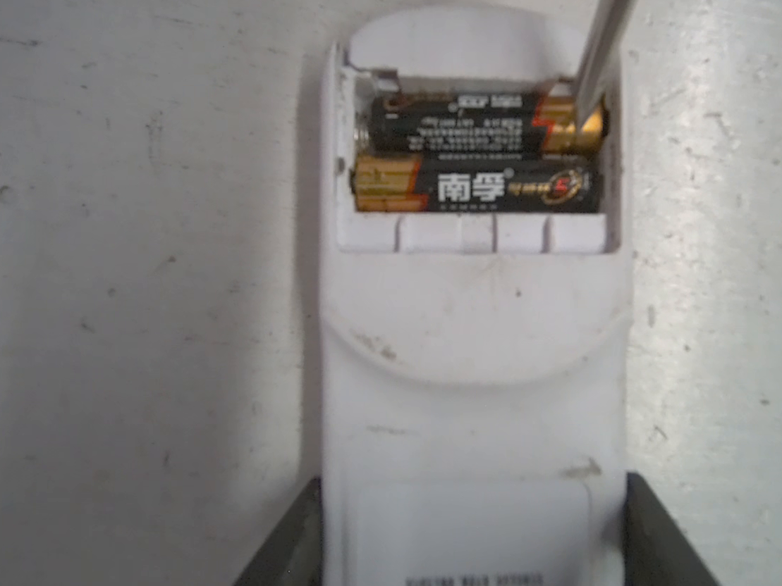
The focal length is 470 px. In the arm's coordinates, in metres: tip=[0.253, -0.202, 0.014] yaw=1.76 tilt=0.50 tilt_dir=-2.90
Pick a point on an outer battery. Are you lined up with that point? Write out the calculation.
Outer battery: pixel (486, 121)
Where the gripper would land: (458, 508)
Offset right in the image ≈ 0.006 m
Offset up in the image ≈ 0.070 m
Image right, in the arm's axes = (cos(yaw), sin(yaw)) = (cos(1.76), sin(1.76)) = (-0.188, 0.982)
Image up, in the arm's axes = (-sin(yaw), cos(yaw)) = (-0.982, -0.188)
Move = offset right · image right + offset up · image up = 0.006 · (-0.188, 0.982) + 0.070 · (-0.982, -0.188) = (-0.070, -0.007) m
Goal = tip + move = (0.253, -0.202) + (-0.070, -0.007) = (0.183, -0.209) m
Distance to move = √((-0.070)² + (-0.007)²) = 0.070 m
Lined up (within 0.02 m)? 0.070 ≥ 0.02, so no
